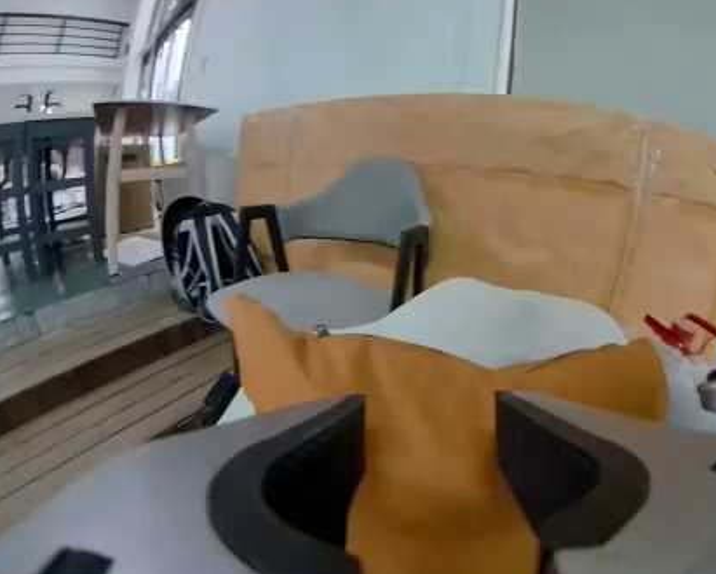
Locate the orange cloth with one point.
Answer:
[307, 355]

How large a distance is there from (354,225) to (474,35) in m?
0.722

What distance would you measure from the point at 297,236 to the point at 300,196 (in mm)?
292

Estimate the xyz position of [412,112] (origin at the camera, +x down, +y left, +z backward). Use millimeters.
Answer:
(-539, -143, -699)

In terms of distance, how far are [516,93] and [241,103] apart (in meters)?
1.374

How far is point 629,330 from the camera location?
0.473 m

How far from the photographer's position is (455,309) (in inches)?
14.73

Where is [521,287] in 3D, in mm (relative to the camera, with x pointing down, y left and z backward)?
(7, -471, -664)

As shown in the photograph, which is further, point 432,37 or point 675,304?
point 432,37

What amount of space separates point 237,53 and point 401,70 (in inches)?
46.27

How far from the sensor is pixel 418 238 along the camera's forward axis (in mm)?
507

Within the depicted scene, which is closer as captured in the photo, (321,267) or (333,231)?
(333,231)

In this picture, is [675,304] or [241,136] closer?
[675,304]

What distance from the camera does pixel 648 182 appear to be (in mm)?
369

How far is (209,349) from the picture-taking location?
3.240 feet

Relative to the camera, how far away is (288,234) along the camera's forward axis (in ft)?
2.697

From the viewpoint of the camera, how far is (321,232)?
84.6 centimetres

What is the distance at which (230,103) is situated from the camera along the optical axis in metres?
1.317
